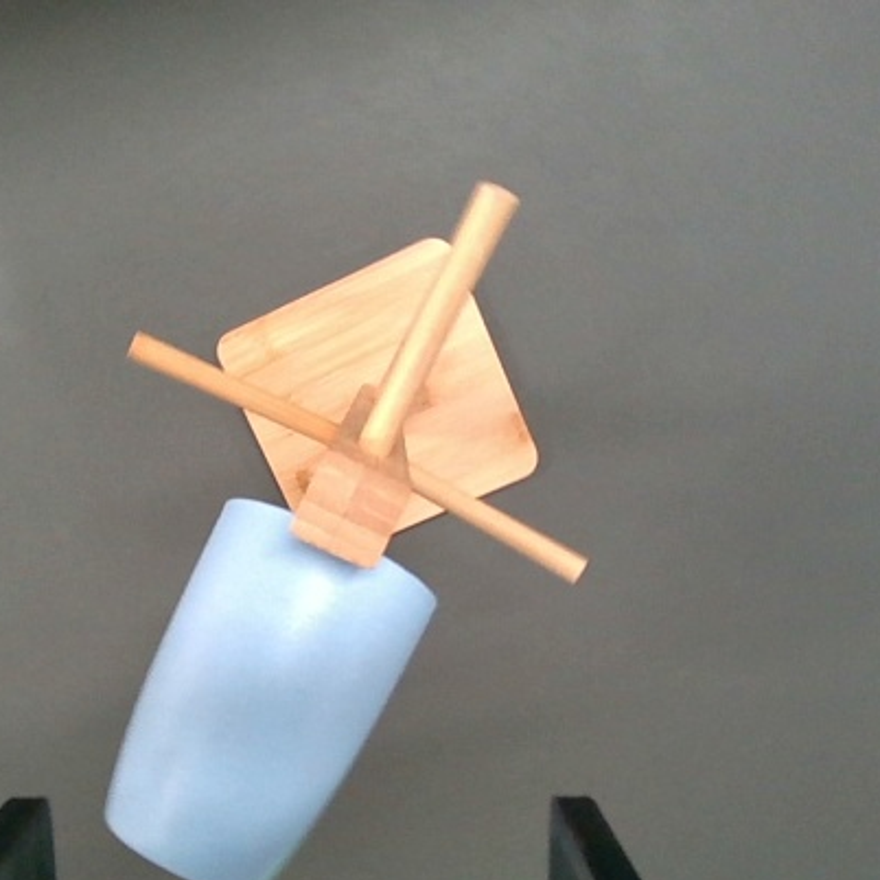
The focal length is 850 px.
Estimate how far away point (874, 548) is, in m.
0.557
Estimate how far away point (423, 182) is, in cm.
52.5
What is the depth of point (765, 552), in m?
0.561
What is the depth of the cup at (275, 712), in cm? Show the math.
Actual span ≈ 6.6 cm
Edges: (156, 653), (356, 753)
Span in pixels = sqrt((356 - 156)^2 + (753 - 653)^2) = 224 px
Depth = focal length * actual span / span in pixels = 850 * 6.6 / 224 = 25.0 cm
